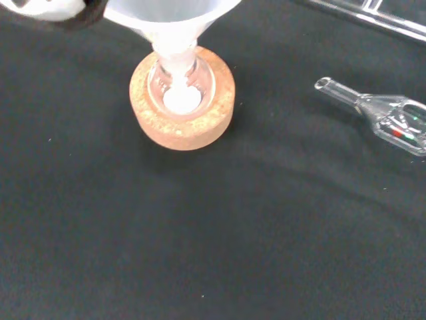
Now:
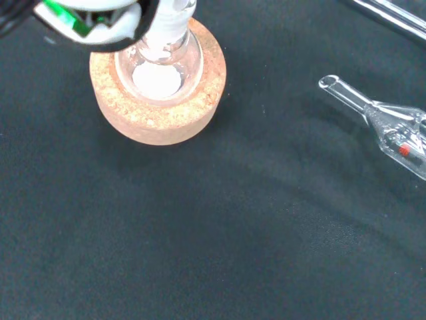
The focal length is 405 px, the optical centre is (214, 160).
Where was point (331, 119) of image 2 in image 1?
[330, 113]
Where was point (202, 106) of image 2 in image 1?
[217, 115]
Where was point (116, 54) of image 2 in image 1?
[148, 84]
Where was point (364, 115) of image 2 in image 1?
[357, 107]
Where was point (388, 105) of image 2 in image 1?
[376, 95]
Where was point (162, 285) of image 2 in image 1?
[202, 259]
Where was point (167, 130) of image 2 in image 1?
[192, 137]
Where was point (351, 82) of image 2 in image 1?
[344, 80]
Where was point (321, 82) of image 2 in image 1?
[317, 84]
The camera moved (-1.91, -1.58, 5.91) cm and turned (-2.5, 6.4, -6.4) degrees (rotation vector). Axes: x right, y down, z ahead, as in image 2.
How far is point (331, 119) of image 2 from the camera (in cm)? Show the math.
Match in image 1: (330, 113)
Lens distortion: small
Without the rotation = (330, 113) rotated by (2.5, -6.4, 6.4) degrees = (288, 107)
Shift in x = 288 - 331 = -43 px
Pixels from centre = 288 - 214 = 74 px
Depth = (focal length × move right - pixels from centre × move ahead) / shift = (405 × (-1.91) - 74 × 5.91) / (-43) = (-773.55 - 437.34) / (-43) = -1210.89 / (-43) = 28.2 cm
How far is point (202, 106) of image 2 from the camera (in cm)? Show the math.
Match in image 1: (217, 115)
Lens distortion: small
Without the rotation = (217, 115) rotated by (2.5, -6.4, 6.4) degrees = (178, 95)
Shift in x = 178 - 202 = -24 px
Pixels from centre = 178 - 214 = -36 px
Depth = (focal length × move right - pixels from centre × move ahead) / shift = (405 × (-1.91) - (-36) × 5.91) / (-24) = (-773.55 - (-212.76)) / (-24) = -560.79 / (-24) = 23.4 cm
